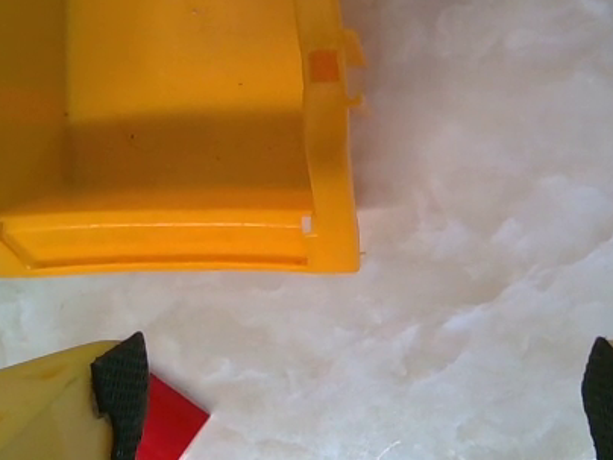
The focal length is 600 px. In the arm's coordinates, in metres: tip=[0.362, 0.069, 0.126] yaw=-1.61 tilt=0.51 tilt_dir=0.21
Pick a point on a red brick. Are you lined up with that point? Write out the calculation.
Red brick: at (166, 436)
Spot straight below the gripper: (407, 258)
Offset right in the image ≈ -0.083 m
Offset up in the image ≈ -0.060 m
Image right, in the arm's axes = (cos(yaw), sin(yaw)) = (cos(-1.61), sin(-1.61)) = (-0.039, -0.999)
Image up, in the arm's axes = (-sin(yaw), cos(yaw)) = (0.999, -0.039)
Move = offset right × image right + offset up × image up = -0.083 × (-0.039, -0.999) + (-0.060) × (0.999, -0.039) = (-0.057, 0.085) m
Target = tip + move = (0.362, 0.069) + (-0.057, 0.085) = (0.305, 0.154) m
Length of the move = √((-0.057)² + 0.085²) = 0.102 m
Lined up (within 0.02 m)? 0.102 ≥ 0.02, so no
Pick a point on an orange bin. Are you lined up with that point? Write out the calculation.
Orange bin: at (317, 78)
Spot straight below the gripper: (407, 258)
Offset right in the image ≈ -0.015 m
Offset up in the image ≈ 0.052 m
Image right, in the arm's axes = (cos(yaw), sin(yaw)) = (cos(-1.61), sin(-1.61)) = (-0.039, -0.999)
Image up, in the arm's axes = (-sin(yaw), cos(yaw)) = (0.999, -0.039)
Move = offset right × image right + offset up × image up = -0.015 × (-0.039, -0.999) + 0.052 × (0.999, -0.039) = (0.053, 0.013) m
Target = tip + move = (0.362, 0.069) + (0.053, 0.013) = (0.415, 0.082) m
Length of the move = √(0.053² + 0.013²) = 0.055 m
Lined up (within 0.02 m)? 0.055 ≥ 0.02, so no
